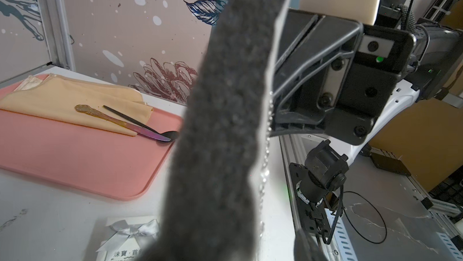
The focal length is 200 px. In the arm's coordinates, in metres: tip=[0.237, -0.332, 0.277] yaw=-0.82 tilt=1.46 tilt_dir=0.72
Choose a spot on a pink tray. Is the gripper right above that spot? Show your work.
Pink tray: at (108, 164)
Spot straight below the gripper: below the image
Error right in the image ≈ -0.225 m
Error up in the image ≈ 0.238 m
Image right, in the arm's axes = (cos(yaw), sin(yaw)) = (cos(-0.82), sin(-0.82)) = (0.682, -0.731)
Image up, in the arm's axes = (-sin(yaw), cos(yaw)) = (0.731, 0.682)
Move = error right × image right + error up × image up = -0.225 × (0.682, -0.731) + 0.238 × (0.731, 0.682) = (0.021, 0.327) m
Goal = tip + move = (0.237, -0.332) + (0.021, 0.327) = (0.258, -0.005) m
Length of the move = √(0.021² + 0.327²) = 0.328 m
Lined up (within 0.02 m)? 0.328 ≥ 0.02, so no
